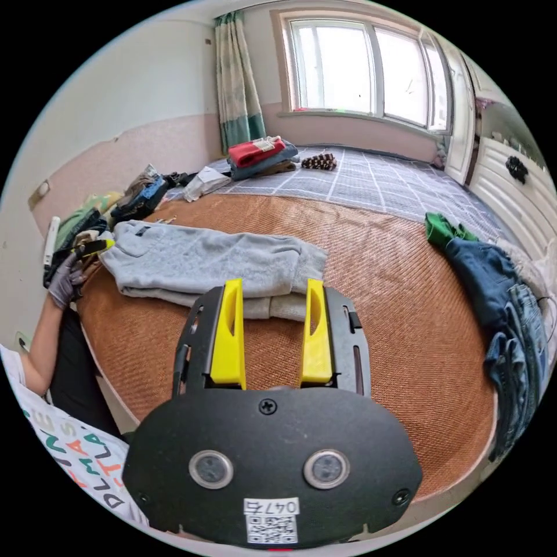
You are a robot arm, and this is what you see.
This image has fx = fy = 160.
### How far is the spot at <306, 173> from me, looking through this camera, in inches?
approx. 27.0 in

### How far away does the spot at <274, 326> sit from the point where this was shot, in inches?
approx. 8.9 in

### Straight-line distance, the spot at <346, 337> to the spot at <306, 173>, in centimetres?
approx. 83.9 cm

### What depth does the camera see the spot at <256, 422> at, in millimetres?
approx. 41 mm

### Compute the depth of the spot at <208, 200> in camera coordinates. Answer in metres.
approx. 0.548 m

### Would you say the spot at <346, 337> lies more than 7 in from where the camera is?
nope

